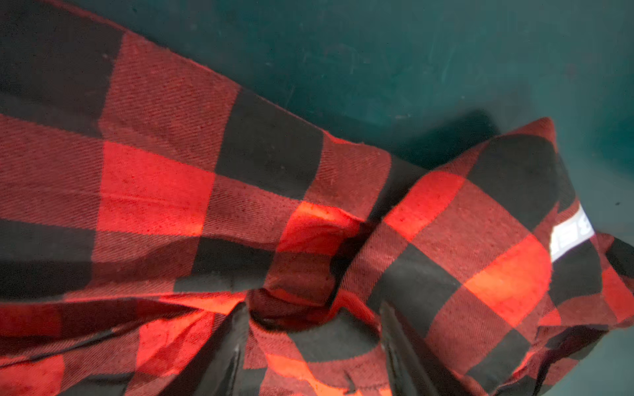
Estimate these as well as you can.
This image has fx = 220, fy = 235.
Depth of the spot at pixel 233,179 from the viewer? 9.5cm
Let me know the depth of the spot at pixel 424,273. 10.9cm
Tell me which of the spot at pixel 477,199 and the spot at pixel 139,65 sits nearer to the lens. The spot at pixel 139,65
